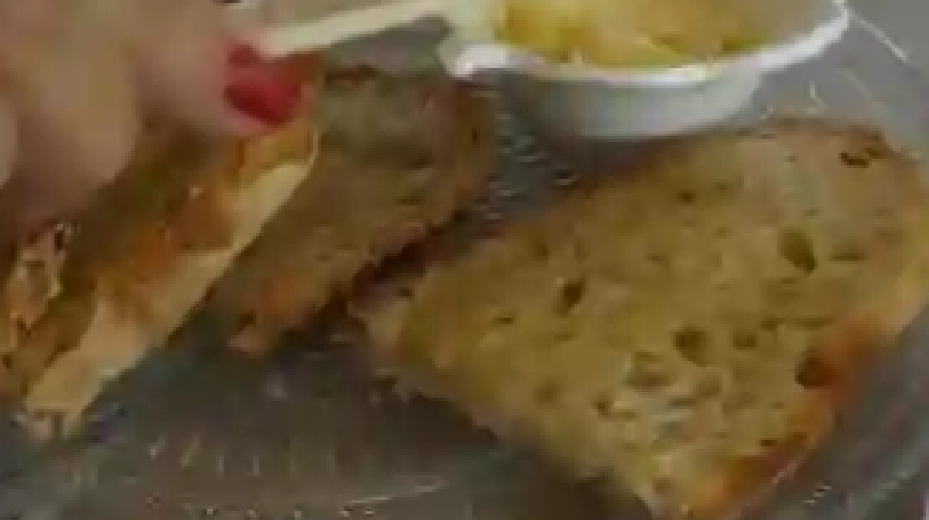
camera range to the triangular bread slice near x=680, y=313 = 72.2 cm
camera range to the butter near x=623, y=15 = 78.8 cm
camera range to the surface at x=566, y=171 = 77.3 cm
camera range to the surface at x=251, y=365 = 71.6 cm
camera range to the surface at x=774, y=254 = 73.9 cm
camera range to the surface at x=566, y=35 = 77.4 cm
